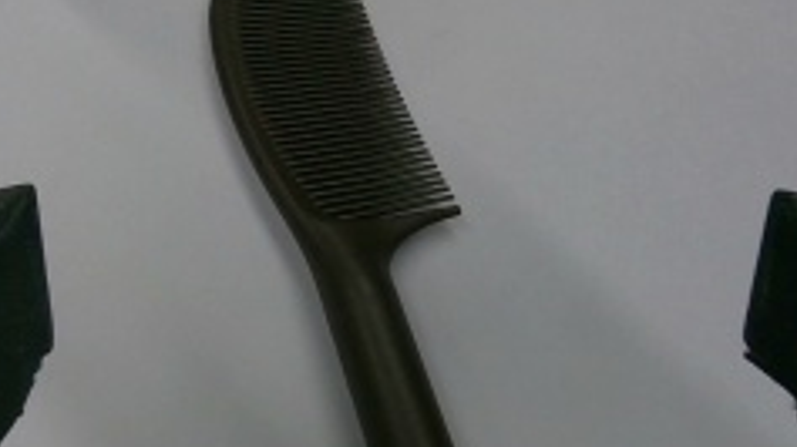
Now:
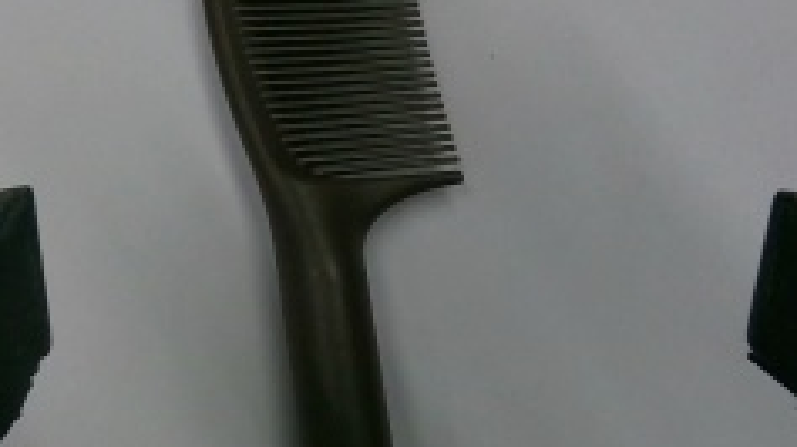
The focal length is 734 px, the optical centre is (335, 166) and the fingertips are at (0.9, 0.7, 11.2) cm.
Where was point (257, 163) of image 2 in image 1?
[288, 215]
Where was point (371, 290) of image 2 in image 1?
[403, 303]
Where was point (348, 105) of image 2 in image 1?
[355, 165]
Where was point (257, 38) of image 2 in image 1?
[274, 122]
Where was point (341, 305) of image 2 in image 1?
[379, 314]
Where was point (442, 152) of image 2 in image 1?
[439, 193]
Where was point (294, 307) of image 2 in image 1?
[339, 323]
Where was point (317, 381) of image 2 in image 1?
[369, 377]
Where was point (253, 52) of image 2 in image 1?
[273, 132]
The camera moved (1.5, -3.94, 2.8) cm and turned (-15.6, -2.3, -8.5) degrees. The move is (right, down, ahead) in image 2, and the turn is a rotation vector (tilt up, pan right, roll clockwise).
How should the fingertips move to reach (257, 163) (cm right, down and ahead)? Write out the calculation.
Match in image 1: (288, 215)
Lens distortion: small
Corrected for the turn = (288, 215) rotated by (15.6, 2.3, 8.5) degrees = (325, 8)
Disparity in y = 8 - 163 = -155 px
Pixels from centre = 8 - 166 = -158 px
Depth = (focal length · move down - pixels from centre · move ahead) / disparity = (734 · (-3.94) - (-158) · 2.8) / (-155) = (-2891.96 - (-442.4)) / (-155) = -2449.56 / (-155) = 15.8 cm
Right of the camera = (x - centre x) · depth / focal length = (257 - 335) · 15.8 / 734 = -1.7 cm
Down from the camera = (y - centre y) · depth / focal length = (163 - 166) · 15.8 / 734 = -0.1 cm
Offset = (right, down, depth) - fingertips = (-1.7, -0.1, 15.8) - (0.9, 0.7, 11.2) = (-2.6, -0.8, 4.6) cm
If I closed now, would that point be between the fingertips? no
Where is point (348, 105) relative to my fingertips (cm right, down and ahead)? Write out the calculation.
Match in image 1: (355, 165)
Lens distortion: small
Corrected for the turn = (355, 165) rotated by (15.6, 2.3, 8.5) degrees = (401, -34)
Disparity in y = -34 - 105 = -139 px
Pixels from centre = -34 - 166 = -200 px
Depth = (focal length · move down - pixels from centre · move ahead) / disparity = (734 · (-3.94) - (-200) · 2.8) / (-139) = (-2891.96 - (-560)) / (-139) = -2331.96 / (-139) = 16.8 cm
Right of the camera = (x - centre x) · depth / focal length = (348 - 335) · 16.8 / 734 = 0.3 cm
Down from the camera = (y - centre y) · depth / focal length = (105 - 166) · 16.8 / 734 = -1.4 cm
Offset = (right, down, depth) - fingertips = (0.3, -1.4, 16.8) - (0.9, 0.7, 11.2) = (-0.6, -2.1, 5.6) cm
If I closed now, would that point be between the fingertips? no
